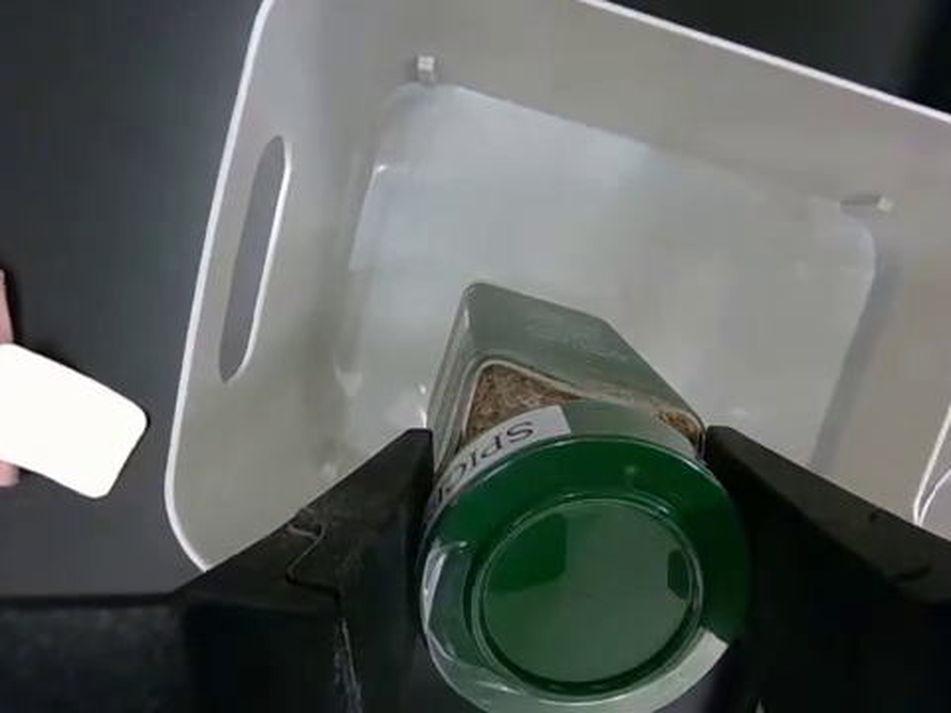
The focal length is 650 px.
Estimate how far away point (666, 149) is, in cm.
20.6
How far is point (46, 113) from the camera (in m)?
0.193
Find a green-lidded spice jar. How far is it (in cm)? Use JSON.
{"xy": [583, 565], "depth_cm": 8.3}
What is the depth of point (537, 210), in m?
0.208
